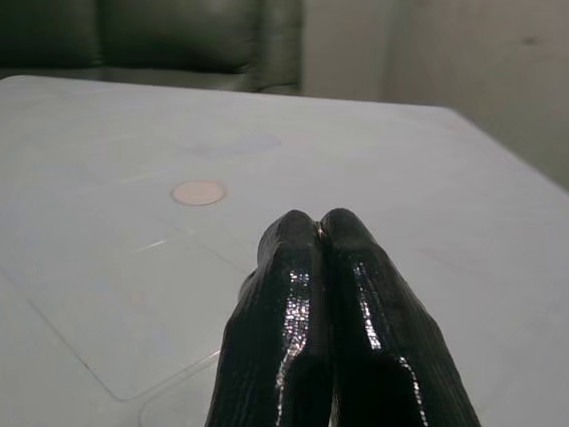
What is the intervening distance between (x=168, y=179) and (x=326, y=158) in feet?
0.581

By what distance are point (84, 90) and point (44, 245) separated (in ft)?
2.179

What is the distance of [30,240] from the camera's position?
0.288 metres

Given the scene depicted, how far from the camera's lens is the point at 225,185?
385 mm

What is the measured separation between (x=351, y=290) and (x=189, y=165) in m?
0.374

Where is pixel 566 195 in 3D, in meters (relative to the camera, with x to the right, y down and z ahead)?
(0.291, -0.018, 0.423)

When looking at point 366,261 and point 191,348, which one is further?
point 191,348

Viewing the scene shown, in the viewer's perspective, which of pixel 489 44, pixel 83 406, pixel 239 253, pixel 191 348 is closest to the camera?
pixel 83 406

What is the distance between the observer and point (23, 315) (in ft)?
0.746

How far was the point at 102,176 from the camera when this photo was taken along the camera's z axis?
38.3cm

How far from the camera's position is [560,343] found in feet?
0.779

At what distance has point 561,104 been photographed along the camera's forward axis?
787mm

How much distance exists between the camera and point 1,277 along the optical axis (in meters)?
0.253

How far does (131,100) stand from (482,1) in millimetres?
796

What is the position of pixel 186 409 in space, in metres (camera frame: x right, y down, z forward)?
(-0.045, 0.089, 0.185)

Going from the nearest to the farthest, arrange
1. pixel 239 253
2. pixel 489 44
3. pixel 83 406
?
1. pixel 83 406
2. pixel 239 253
3. pixel 489 44

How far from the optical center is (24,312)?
9.04 inches

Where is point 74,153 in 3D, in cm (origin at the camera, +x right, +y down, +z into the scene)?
(-22.1, -6.3, 42.4)

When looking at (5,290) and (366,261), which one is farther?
(5,290)

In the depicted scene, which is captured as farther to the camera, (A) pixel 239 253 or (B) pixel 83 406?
(A) pixel 239 253

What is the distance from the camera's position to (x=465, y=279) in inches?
11.22

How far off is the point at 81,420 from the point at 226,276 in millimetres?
115

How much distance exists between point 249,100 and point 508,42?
549mm
